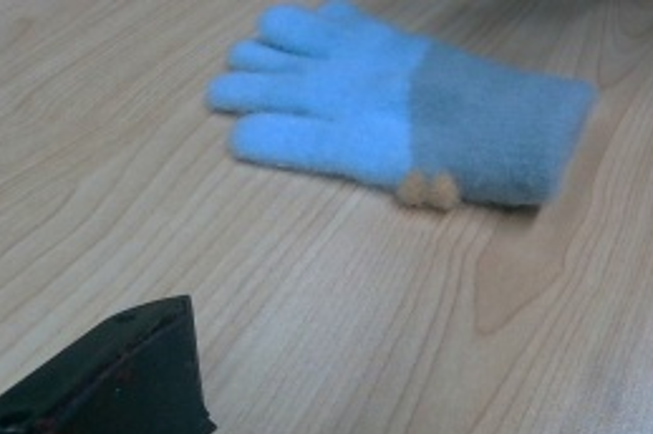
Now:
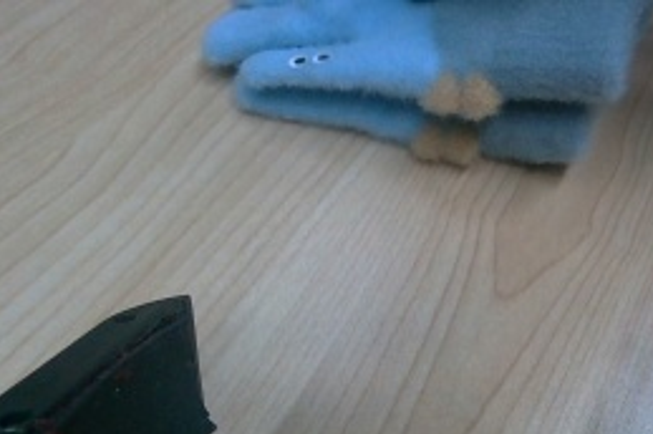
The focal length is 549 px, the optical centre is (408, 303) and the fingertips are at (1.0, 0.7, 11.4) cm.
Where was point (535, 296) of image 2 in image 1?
[513, 332]
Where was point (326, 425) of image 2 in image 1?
out of view
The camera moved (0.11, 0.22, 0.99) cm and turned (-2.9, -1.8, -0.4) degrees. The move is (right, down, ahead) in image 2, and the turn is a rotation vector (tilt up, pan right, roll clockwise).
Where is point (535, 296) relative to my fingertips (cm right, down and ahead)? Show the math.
In image 1: (513, 332)
Lens distortion: small
With the camera's turn undone = (513, 332) rotated by (2.9, 1.8, 0.4) degrees = (531, 305)
Parallax in y = 305 - 296 = 9 px, too small to triangulate
Depth by eye: about 13.1 cm
Right of the camera = (x - centre x) * depth / focal length = (535 - 408) * 13.1 / 549 = 3.0 cm
Down from the camera = (y - centre y) * depth / focal length = (296 - 303) * 13.1 / 549 = -0.2 cm
Offset = (right, down, depth) - fingertips = (3.0, -0.2, 13.1) - (1.0, 0.7, 11.4) = (2.0, -0.9, 1.7) cm
Would the fingertips close on that exact spot? no
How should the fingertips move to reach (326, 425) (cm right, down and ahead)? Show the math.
In image 1: out of view, so can't triangulate
Depth by eye: about 11.2 cm
Right of the camera = (x - centre x) * depth / focal length = (326 - 408) * 11.2 / 549 = -1.7 cm
Down from the camera = (y - centre y) * depth / focal length = (425 - 303) * 11.2 / 549 = 2.5 cm
Offset = (right, down, depth) - fingertips = (-1.7, 2.5, 11.2) - (1.0, 0.7, 11.4) = (-2.7, 1.8, -0.2) cm
Would the fingertips close on that exact spot? maybe
